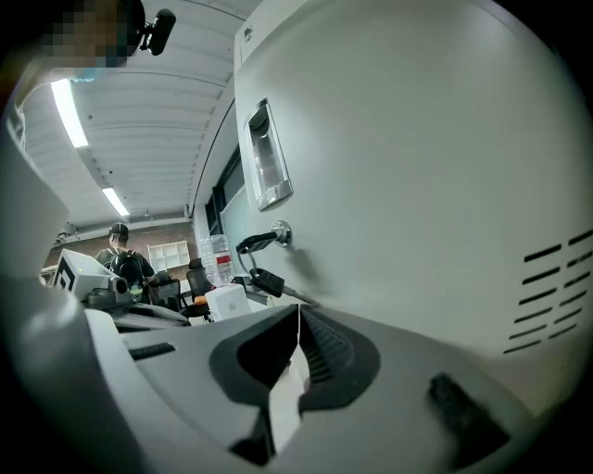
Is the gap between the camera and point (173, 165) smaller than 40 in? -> no
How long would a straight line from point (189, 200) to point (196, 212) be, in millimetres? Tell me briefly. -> A straight line from point (189, 200) to point (196, 212) would be 495 mm long.
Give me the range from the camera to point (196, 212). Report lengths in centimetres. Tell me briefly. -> In camera coordinates, point (196, 212) has a depth of 301.1 cm.
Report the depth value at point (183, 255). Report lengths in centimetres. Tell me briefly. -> Relative to the camera, point (183, 255) sits at a depth of 317.0 cm.
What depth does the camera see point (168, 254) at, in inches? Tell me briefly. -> In camera coordinates, point (168, 254) has a depth of 115.5 in.
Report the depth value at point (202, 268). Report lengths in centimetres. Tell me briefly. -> Point (202, 268) lies at roughly 214.5 cm from the camera.
